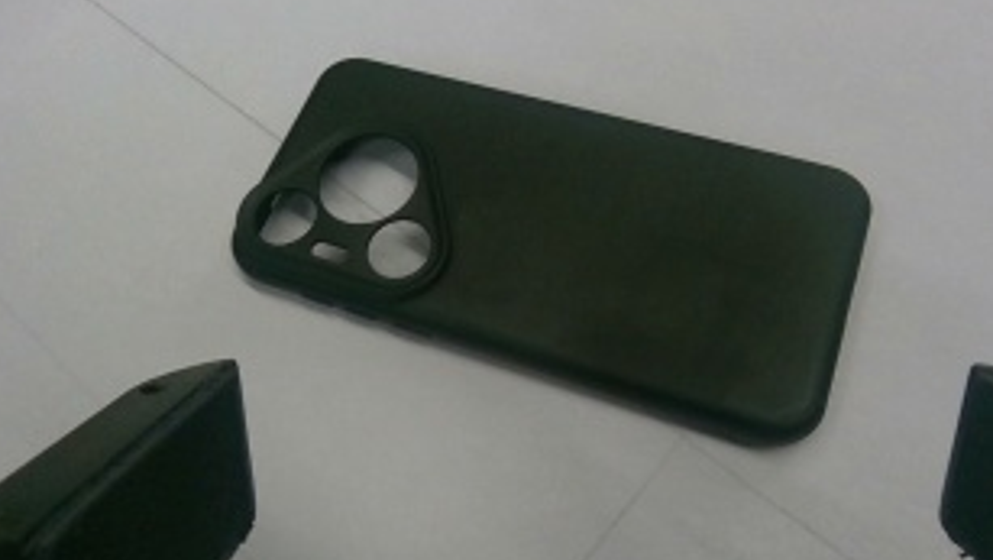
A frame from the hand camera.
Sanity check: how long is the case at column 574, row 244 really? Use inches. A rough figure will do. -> I'd say 6 in.
